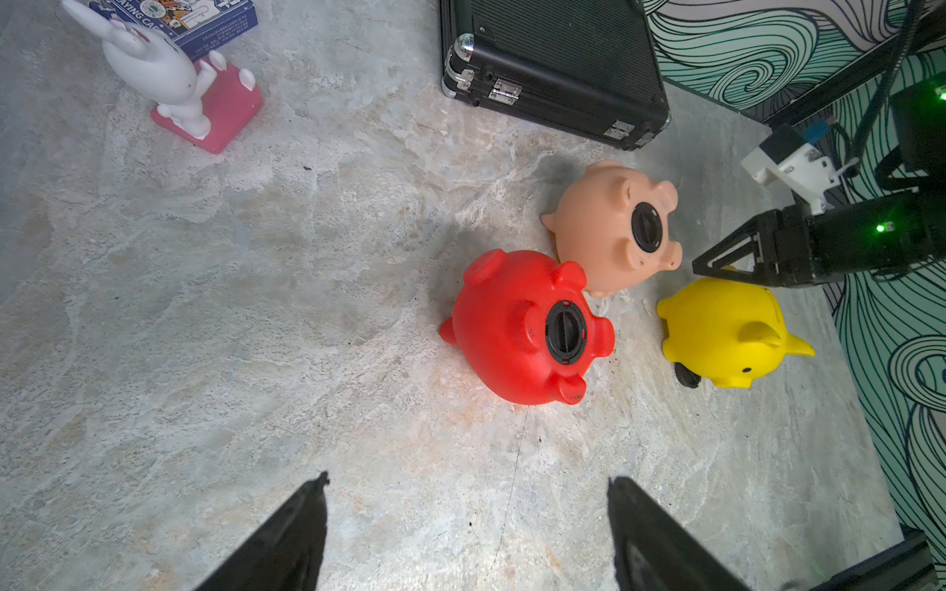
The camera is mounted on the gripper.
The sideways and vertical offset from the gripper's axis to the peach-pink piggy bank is 5.0 in to the right and 0.6 in up.
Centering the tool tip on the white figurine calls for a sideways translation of 7.4 in to the left.
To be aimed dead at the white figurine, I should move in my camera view up.
